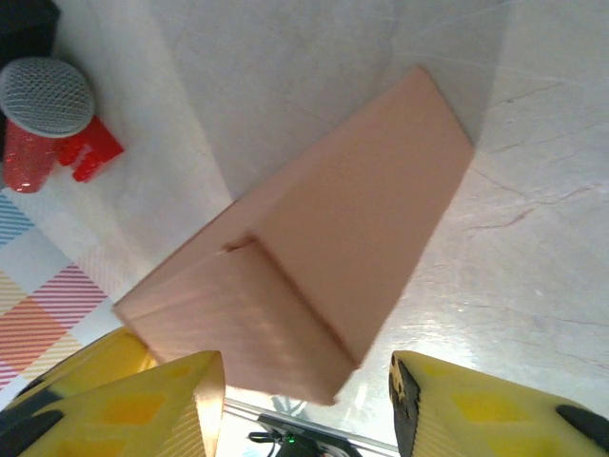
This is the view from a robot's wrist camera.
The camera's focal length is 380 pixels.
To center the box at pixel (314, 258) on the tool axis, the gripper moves 0.2 centimeters to the right and 3.1 centimeters up.
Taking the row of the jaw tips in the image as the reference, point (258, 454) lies below it.
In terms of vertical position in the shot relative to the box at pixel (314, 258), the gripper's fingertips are further down.
